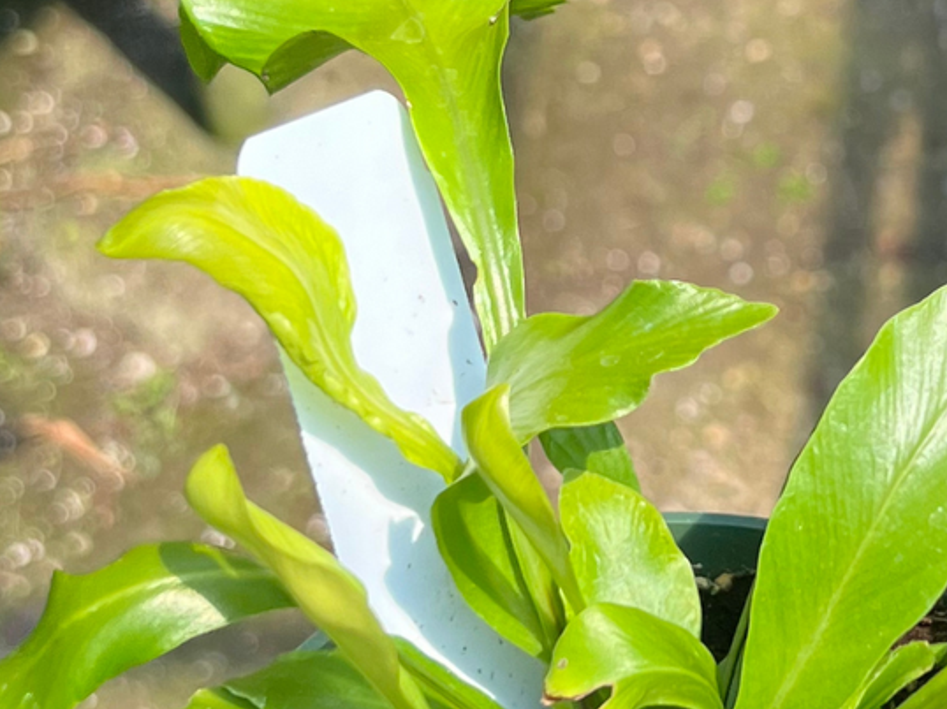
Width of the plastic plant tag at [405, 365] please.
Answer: 2.1 cm
